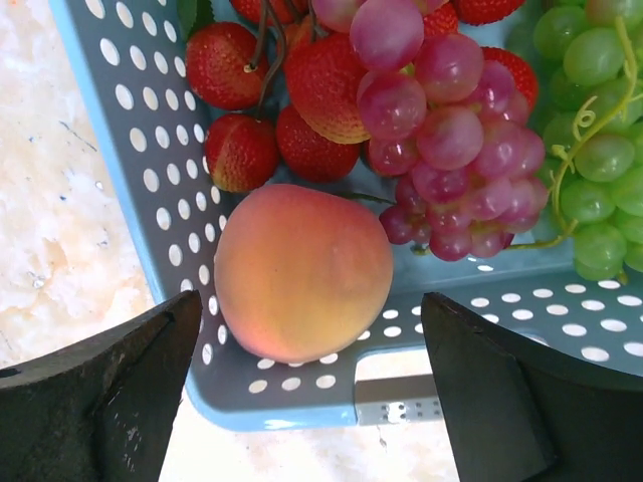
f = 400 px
I want the one farther from the camera, point 477,255 or point 176,464. Format: JSON

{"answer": "point 176,464"}

I want the one farther from the camera, point 79,271 or point 90,29. Format: JSON

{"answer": "point 79,271"}

I want the one farther from the camera, point 260,444 or point 175,299. Format: JSON

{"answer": "point 260,444"}

Point 263,92: more than 7.5 centimeters from the lens or not? Format: JSON

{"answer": true}

Point 79,271 from point 176,464, distance in cm? Format: JSON

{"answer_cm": 15.5}

Quick check: how far is point 90,29 from point 260,444 in cm? Format: JSON

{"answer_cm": 25.3}

